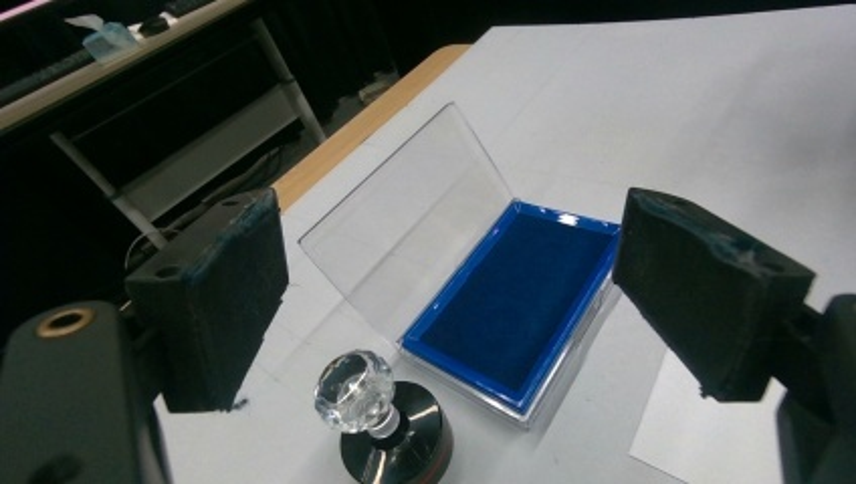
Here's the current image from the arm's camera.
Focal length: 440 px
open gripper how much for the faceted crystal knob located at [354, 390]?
Measured across, the faceted crystal knob located at [354, 390] comes to 1.2 in.

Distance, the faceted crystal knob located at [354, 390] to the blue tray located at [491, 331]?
Measured in 3D, the distance from the faceted crystal knob located at [354, 390] to the blue tray located at [491, 331] is 3.7 in.

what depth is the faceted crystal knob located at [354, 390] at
The faceted crystal knob located at [354, 390] sits 7.0 in from the camera.

